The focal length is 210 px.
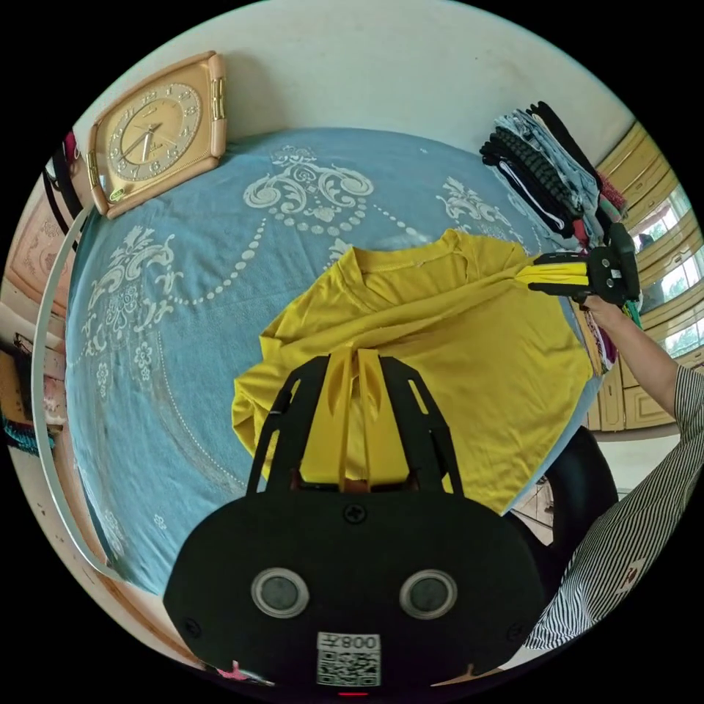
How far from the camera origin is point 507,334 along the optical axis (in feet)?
1.026

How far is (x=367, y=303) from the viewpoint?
0.886 ft

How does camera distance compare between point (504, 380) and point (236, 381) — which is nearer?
point (236, 381)

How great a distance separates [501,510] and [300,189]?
684mm

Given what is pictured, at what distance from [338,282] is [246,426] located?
0.711ft

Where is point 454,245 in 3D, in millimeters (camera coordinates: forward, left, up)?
(334, -192, 214)

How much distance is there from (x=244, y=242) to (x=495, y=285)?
45.7cm

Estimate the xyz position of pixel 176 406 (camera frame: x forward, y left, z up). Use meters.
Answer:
(0.207, 0.236, -0.066)

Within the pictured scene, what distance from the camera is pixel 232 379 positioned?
231 mm

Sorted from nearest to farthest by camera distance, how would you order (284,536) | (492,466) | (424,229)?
(284,536) → (492,466) → (424,229)

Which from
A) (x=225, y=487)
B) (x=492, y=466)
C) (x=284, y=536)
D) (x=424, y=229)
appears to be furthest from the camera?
(x=424, y=229)

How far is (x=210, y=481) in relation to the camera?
0.640ft

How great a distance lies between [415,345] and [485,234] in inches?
14.52

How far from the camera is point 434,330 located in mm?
287

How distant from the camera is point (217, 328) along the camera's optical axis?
0.787 feet

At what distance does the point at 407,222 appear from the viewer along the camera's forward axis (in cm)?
33.4

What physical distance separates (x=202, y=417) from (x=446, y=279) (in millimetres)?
418

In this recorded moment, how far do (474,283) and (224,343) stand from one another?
16.19 inches

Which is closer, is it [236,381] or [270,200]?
[236,381]

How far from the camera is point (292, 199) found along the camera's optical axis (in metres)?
0.305

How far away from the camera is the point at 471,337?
29.6cm

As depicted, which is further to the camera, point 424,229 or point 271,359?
point 424,229

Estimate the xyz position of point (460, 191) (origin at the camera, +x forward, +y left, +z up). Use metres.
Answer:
(0.400, -0.284, 0.441)
